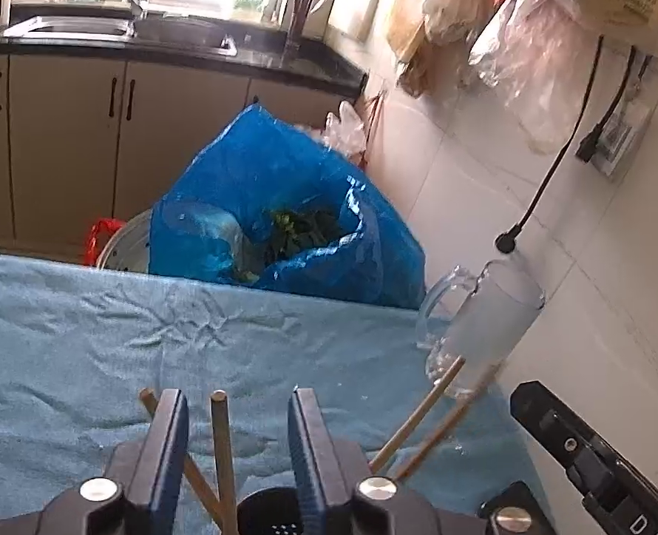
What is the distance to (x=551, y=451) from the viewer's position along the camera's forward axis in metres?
0.161

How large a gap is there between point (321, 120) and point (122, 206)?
70.7cm

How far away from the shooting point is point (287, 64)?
4.404ft

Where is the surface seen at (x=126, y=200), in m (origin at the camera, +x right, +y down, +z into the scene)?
(-0.657, -0.228, 1.373)

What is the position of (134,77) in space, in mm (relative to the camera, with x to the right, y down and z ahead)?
(-539, -560, 1144)

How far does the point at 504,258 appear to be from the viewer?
28.80 inches

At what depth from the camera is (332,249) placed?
620mm

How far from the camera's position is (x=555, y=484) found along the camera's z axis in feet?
1.783

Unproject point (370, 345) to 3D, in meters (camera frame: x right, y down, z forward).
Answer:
(0.050, 0.091, 0.536)

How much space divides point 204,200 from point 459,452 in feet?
1.671

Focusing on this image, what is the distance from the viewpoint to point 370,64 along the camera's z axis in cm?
130.4

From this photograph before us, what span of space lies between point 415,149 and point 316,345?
68.5 cm

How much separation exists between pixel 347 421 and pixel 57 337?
299 millimetres

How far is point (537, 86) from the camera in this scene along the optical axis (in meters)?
0.590

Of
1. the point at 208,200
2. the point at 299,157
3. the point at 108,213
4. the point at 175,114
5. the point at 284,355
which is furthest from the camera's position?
the point at 108,213

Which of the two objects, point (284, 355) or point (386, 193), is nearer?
point (284, 355)

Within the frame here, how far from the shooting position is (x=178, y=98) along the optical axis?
122.3 cm

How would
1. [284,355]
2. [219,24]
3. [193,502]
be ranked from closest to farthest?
1. [193,502]
2. [284,355]
3. [219,24]

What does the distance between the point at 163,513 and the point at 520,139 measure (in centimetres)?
78.5

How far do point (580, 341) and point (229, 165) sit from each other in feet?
1.924

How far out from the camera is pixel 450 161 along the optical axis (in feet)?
2.969

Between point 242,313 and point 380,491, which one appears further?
point 242,313

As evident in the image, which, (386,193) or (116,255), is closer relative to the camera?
(116,255)
